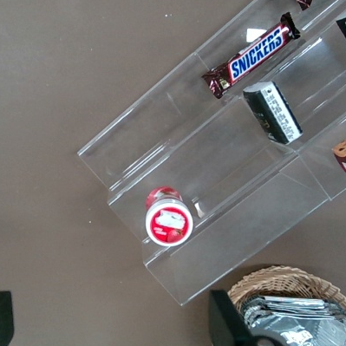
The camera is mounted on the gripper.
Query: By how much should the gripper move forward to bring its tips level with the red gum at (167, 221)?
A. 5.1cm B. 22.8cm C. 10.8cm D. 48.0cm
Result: B.
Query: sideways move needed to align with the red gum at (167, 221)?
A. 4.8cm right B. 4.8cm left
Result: A.
